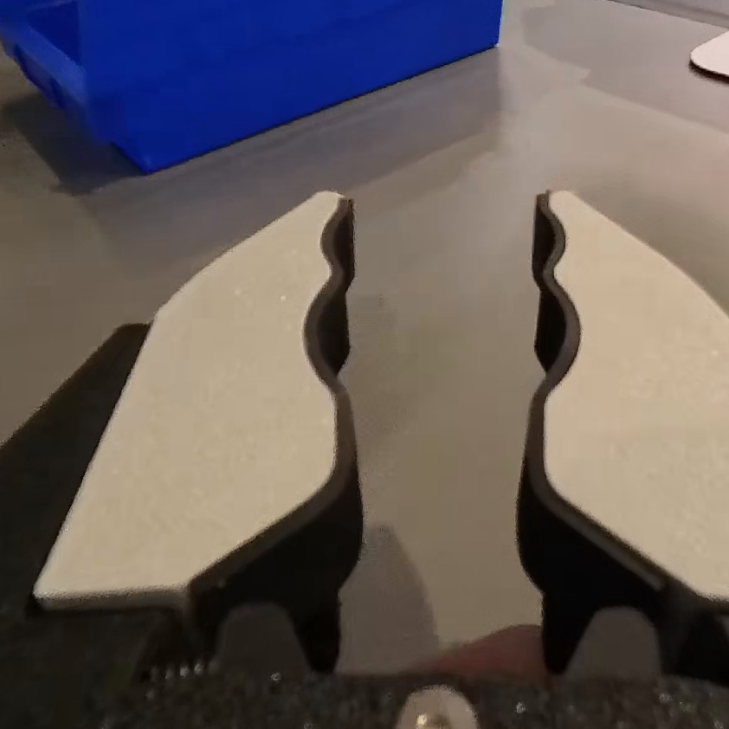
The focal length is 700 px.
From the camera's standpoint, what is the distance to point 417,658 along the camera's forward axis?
0.185 m

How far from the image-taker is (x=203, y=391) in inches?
3.41

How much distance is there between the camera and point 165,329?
0.095 m

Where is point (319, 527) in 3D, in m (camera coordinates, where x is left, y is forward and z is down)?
(0.004, 0.074, 0.015)

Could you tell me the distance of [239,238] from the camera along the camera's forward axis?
33.0 cm

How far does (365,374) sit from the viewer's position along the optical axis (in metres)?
0.256

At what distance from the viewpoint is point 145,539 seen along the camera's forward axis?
73mm

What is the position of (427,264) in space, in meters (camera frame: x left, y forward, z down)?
(-0.028, 0.297, -0.045)

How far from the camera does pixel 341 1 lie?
1.226ft

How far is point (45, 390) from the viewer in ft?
0.897

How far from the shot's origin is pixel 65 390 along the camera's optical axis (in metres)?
0.089
